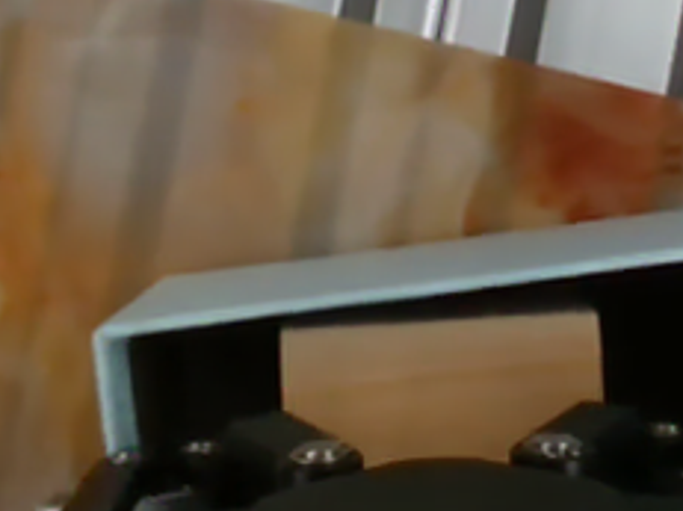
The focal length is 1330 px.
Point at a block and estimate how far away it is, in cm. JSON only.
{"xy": [430, 388], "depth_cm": 25.0}
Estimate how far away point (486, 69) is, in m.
0.312
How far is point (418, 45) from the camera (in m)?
0.311
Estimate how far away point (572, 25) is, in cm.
31.5
